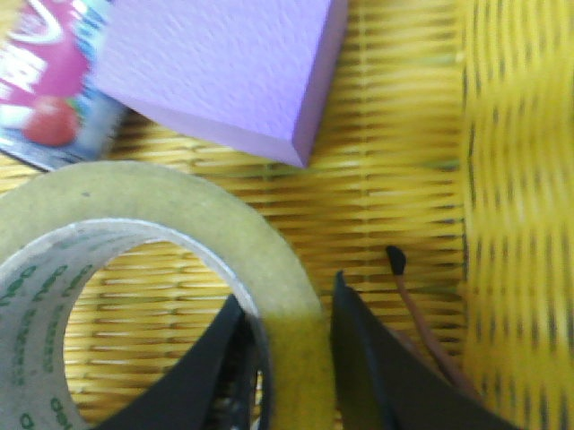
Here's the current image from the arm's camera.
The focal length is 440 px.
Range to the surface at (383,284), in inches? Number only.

6.5

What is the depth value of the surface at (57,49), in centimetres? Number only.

14.6

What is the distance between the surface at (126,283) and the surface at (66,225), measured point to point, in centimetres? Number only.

8.7

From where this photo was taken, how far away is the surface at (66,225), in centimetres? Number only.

10.1

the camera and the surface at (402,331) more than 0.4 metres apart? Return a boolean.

false

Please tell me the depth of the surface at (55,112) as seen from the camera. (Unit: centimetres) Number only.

14.9

